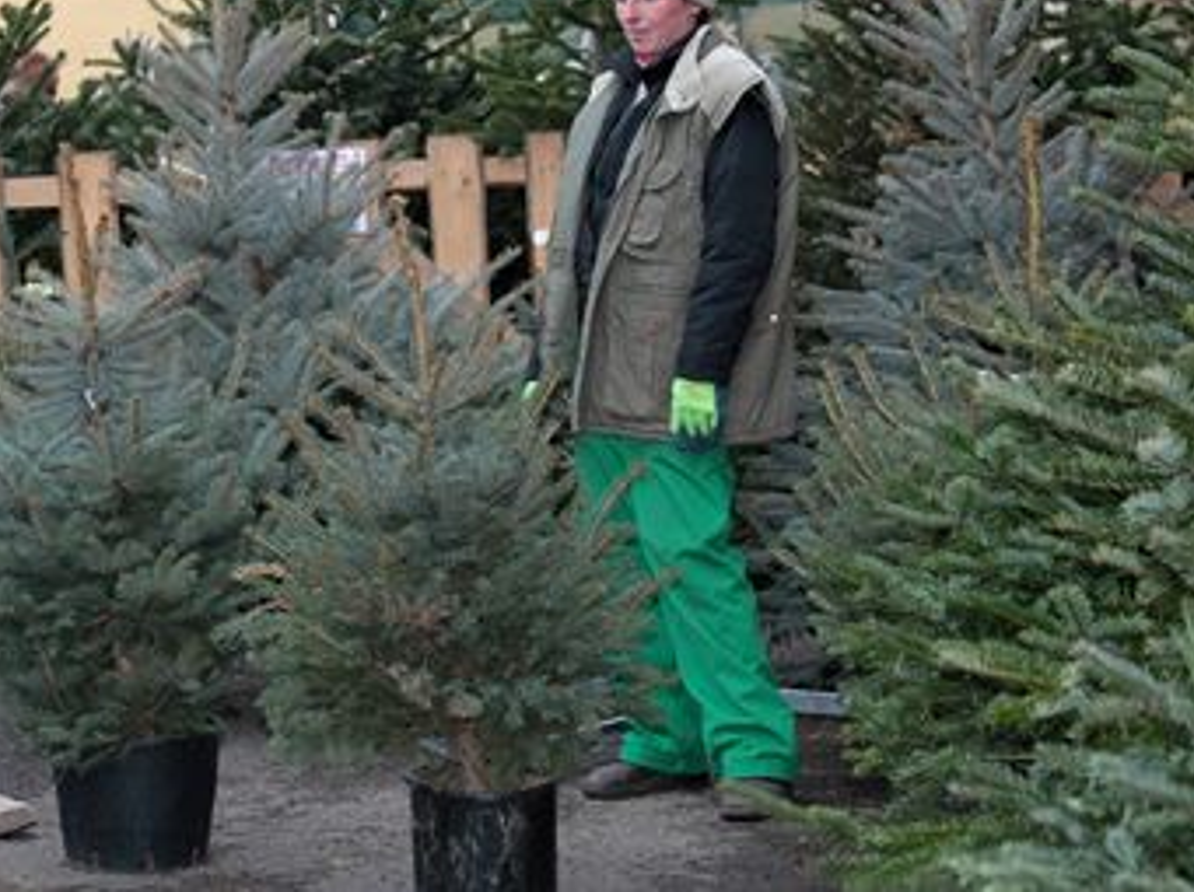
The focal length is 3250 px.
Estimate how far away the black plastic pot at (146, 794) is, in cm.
620.3
